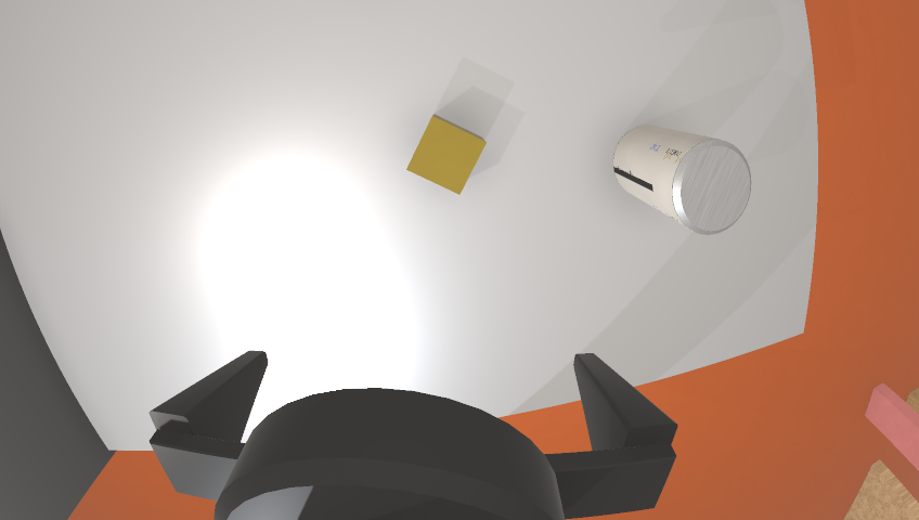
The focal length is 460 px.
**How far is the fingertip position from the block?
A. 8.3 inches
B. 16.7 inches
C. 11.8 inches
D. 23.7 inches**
A.

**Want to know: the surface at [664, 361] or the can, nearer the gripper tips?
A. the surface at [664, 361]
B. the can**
B.

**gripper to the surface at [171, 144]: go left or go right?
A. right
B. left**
B.

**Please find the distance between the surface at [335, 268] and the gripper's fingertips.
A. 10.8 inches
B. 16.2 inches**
A.

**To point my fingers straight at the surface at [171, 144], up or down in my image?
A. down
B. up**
B.

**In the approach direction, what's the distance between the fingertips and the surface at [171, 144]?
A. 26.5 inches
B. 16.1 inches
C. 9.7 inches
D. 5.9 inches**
C.

